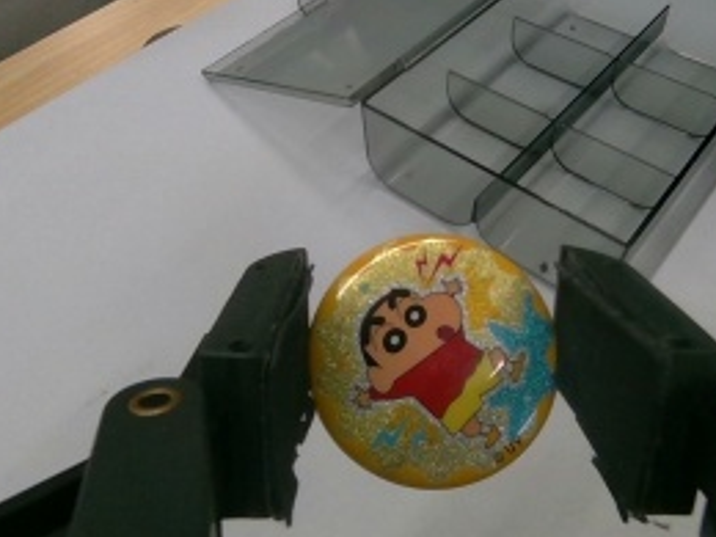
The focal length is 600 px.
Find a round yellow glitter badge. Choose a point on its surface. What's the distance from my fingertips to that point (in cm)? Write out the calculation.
Where the fingertips would meet: at (423, 301), depth ≈ 11.4 cm
Round yellow glitter badge: at (430, 326), depth ≈ 8.9 cm
Ahead = object depth - fingertip depth = 8.9 - 11.4 = -2.5 cm
Right of the fingertips ≈ -0.1 cm
Down from the fingertips ≈ 0.2 cm
Total distance = √(ahead² + right² + down²) = √((-2.5)² + (-0.1)² + 0.2²) = 2.5 cm
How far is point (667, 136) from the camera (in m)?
0.29
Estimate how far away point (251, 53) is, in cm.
34.3
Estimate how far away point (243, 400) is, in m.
0.07
